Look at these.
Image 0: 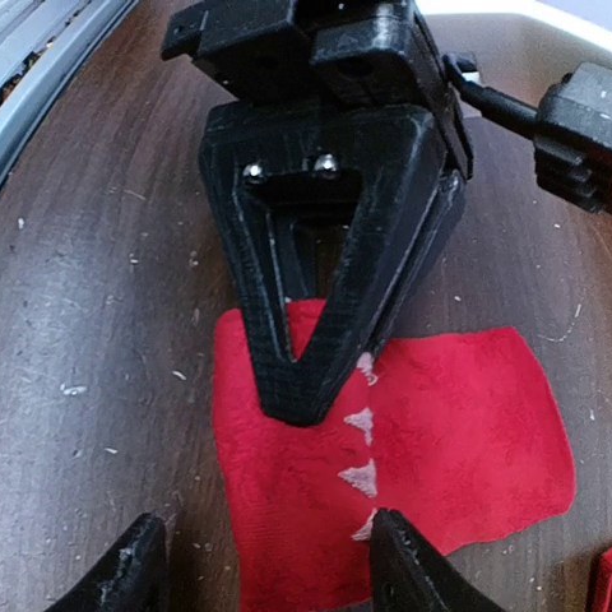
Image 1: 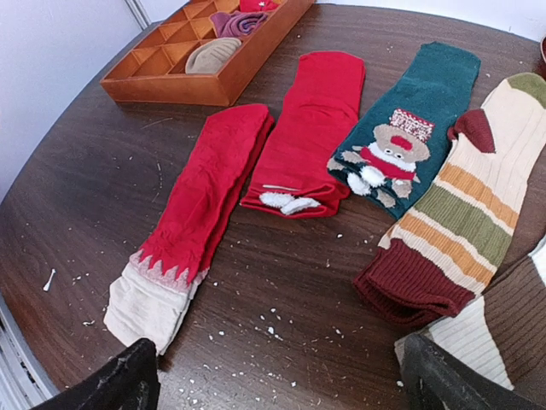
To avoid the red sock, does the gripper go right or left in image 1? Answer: Right.
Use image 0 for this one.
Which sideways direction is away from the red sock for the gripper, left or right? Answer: Left.
